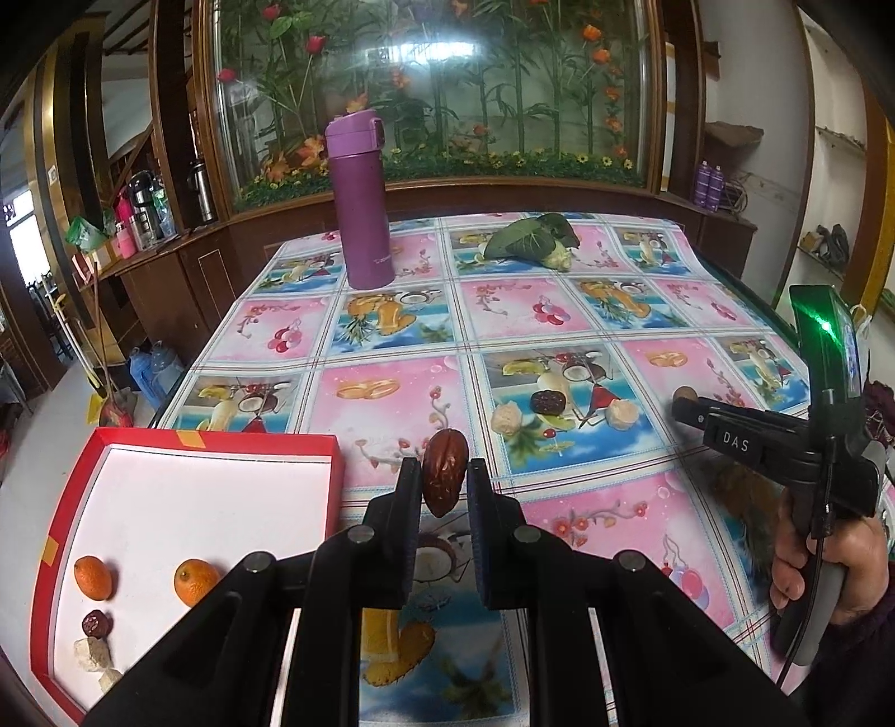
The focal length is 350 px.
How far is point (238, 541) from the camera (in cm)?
17.4
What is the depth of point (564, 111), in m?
1.01
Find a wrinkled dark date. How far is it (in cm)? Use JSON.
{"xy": [446, 458], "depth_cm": 12.2}
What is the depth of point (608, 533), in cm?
17.9
